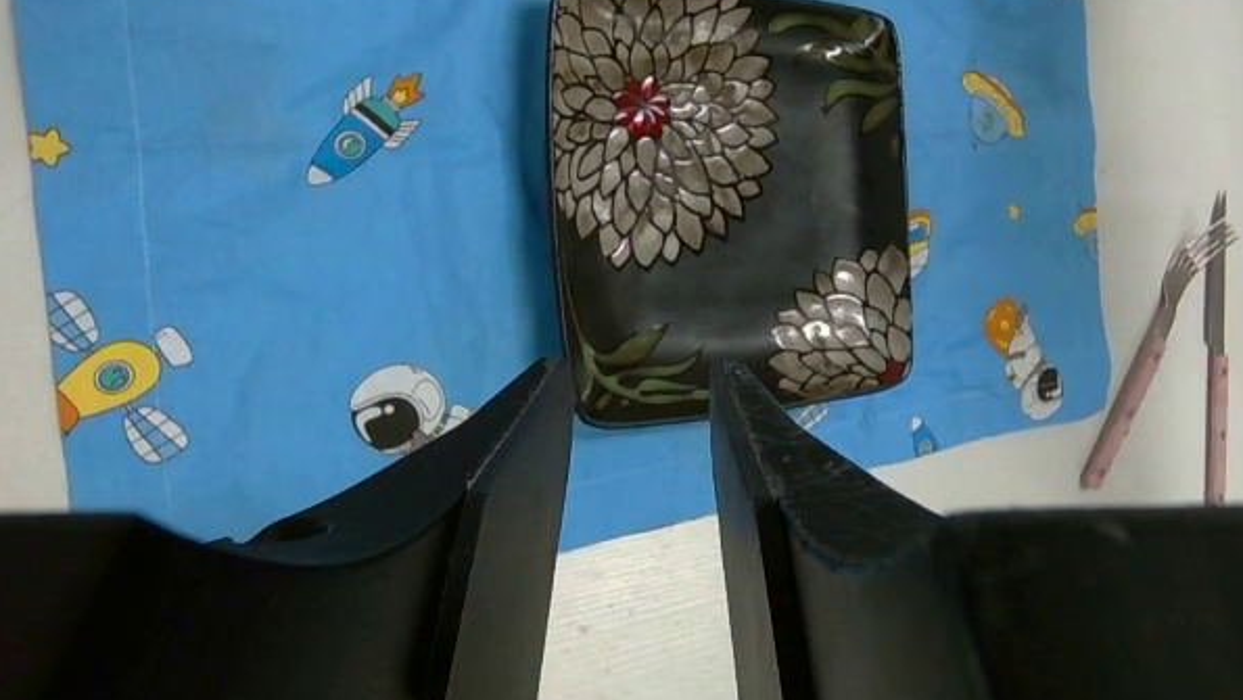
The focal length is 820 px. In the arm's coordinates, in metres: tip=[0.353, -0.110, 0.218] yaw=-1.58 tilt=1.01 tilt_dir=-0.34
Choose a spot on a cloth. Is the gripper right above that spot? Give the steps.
Cloth: pixel (289, 118)
Spot straight below the gripper: (423, 346)
Gap right in the image ≈ -0.051 m
Gap up in the image ≈ 0.088 m
Image right, in the arm's axes = (cos(yaw), sin(yaw)) = (cos(-1.58), sin(-1.58)) = (-0.009, -1.000)
Image up, in the arm's axes = (-sin(yaw), cos(yaw)) = (1.000, -0.009)
Move = gap right × image right + gap up × image up = -0.051 × (-0.009, -1.000) + 0.088 × (1.000, -0.009) = (0.088, 0.050) m
Goal = tip + move = (0.353, -0.110) + (0.088, 0.050) = (0.441, -0.060) m
Distance to move = √(0.088² + 0.050²) = 0.101 m
Lined up (within 0.02 m)? 0.101 ≥ 0.02, so no
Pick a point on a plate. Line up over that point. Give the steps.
Plate: pixel (730, 189)
Spot straight below the gripper: (423, 346)
Gap right in the image ≈ 0.139 m
Gap up in the image ≈ 0.072 m
Image right, in the arm's axes = (cos(yaw), sin(yaw)) = (cos(-1.58), sin(-1.58)) = (-0.009, -1.000)
Image up, in the arm's axes = (-sin(yaw), cos(yaw)) = (1.000, -0.009)
Move = gap right × image right + gap up × image up = 0.139 × (-0.009, -1.000) + 0.072 × (1.000, -0.009) = (0.071, -0.140) m
Goal = tip + move = (0.353, -0.110) + (0.071, -0.140) = (0.424, -0.250) m
Distance to move = √(0.071² + (-0.140)²) = 0.157 m
Lined up before moving (within 0.02 m)? 0.157 ≥ 0.02, so no
